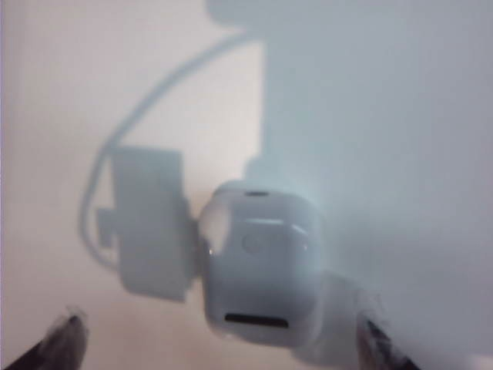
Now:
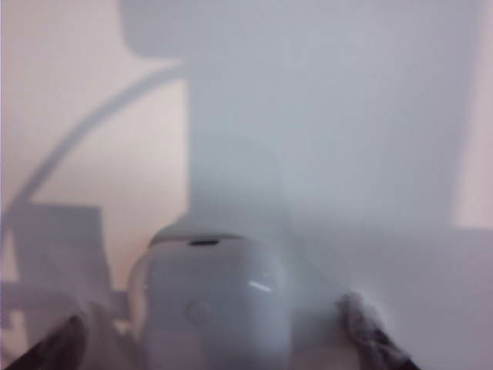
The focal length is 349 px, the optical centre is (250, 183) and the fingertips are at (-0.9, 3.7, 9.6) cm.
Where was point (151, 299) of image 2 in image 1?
[218, 228]
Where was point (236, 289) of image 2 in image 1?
[281, 229]
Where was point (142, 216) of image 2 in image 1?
[214, 164]
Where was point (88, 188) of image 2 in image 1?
[173, 135]
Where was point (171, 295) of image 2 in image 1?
[233, 227]
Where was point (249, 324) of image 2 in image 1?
[289, 258]
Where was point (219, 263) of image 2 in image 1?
[270, 208]
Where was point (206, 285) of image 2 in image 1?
[259, 223]
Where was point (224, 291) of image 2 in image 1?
[272, 229]
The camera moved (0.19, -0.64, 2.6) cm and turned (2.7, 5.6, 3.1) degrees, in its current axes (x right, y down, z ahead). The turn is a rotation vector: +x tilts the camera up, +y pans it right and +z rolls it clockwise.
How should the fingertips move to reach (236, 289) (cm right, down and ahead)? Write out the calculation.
Match in image 1: (281, 229)
Lens distortion: small
Corrected for the turn = (281, 229) rotated by (-2.7, -5.6, -3.1) degrees = (250, 245)
Parallax in y = 245 - 289 = -44 px
Pixels from centre = 245 - 183 = 62 px
Depth = (focal length * move down - pixels from centre * move ahead) / parallax = (349 * (-0.64) - 62 * 2.6) / (-44) = (-223.36 - 161.2) / (-44) = -384.56 / (-44) = 8.7 cm
Right of the camera = (x - centre x) * depth / focal length = (236 - 250) * 8.7 / 349 = -0.3 cm
Down from the camera = (y - centre y) * depth / focal length = (289 - 183) * 8.7 / 349 = 2.6 cm
Offset = (right, down, depth) - fingertips = (-0.3, 2.6, 8.7) - (-0.9, 3.7, 9.6) = (0.6, -1.1, -0.9) cm
Between the fingers? maybe
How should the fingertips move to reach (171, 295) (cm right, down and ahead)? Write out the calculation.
Match in image 1: (233, 227)
Lens distortion: small
Corrected for the turn = (233, 227) rotated by (-2.7, -5.6, -3.1) degrees = (201, 246)
Parallax in y = 246 - 295 = -49 px
Pixels from centre = 246 - 183 = 63 px
Depth = (focal length * move down - pixels from centre * move ahead) / parallax = (349 * (-0.64) - 63 * 2.6) / (-49) = (-223.36 - 163.8) / (-49) = -387.16 / (-49) = 7.9 cm
Right of the camera = (x - centre x) * depth / focal length = (171 - 250) * 7.9 / 349 = -1.8 cm
Down from the camera = (y - centre y) * depth / focal length = (295 - 183) * 7.9 / 349 = 2.5 cm
Offset = (right, down, depth) - fingertips = (-1.8, 2.5, 7.9) - (-0.9, 3.7, 9.6) = (-0.9, -1.2, -1.7) cm
Between the fingers? no
